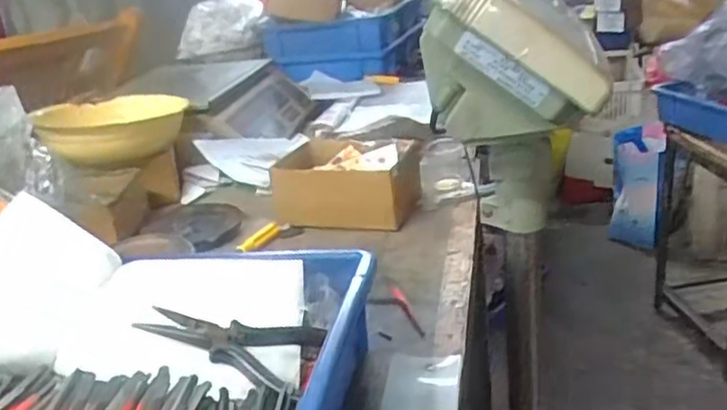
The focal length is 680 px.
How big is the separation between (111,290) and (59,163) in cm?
27.7

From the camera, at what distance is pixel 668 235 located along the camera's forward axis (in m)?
1.903

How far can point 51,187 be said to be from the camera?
2.320 ft

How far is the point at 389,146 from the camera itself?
31.79 inches

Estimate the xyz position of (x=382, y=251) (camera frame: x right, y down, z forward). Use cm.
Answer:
(2.0, 4.9, 71.7)

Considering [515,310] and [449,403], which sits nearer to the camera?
[449,403]

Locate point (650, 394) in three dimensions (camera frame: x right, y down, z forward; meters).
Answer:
(0.579, 0.381, 1.381)

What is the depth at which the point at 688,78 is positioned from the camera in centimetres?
147.6

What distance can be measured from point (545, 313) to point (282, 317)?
1190 millimetres

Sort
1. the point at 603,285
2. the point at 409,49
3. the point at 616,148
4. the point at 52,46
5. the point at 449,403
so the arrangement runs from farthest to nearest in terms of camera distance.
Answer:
the point at 616,148, the point at 603,285, the point at 409,49, the point at 52,46, the point at 449,403

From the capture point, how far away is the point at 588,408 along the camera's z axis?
4.404ft

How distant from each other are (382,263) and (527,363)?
866 millimetres

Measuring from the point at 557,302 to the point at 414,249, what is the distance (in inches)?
41.04

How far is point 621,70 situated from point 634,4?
251 millimetres

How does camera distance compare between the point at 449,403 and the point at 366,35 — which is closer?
the point at 449,403

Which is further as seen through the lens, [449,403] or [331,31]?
[331,31]

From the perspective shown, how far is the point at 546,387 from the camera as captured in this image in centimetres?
138.2

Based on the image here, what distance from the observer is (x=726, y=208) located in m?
1.704

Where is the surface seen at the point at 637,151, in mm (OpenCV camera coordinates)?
(770, -151, 1925)

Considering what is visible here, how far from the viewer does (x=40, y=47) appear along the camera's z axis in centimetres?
105.8

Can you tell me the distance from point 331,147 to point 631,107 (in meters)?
1.674

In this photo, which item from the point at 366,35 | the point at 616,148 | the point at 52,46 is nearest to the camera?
the point at 52,46

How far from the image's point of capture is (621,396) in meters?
1.375
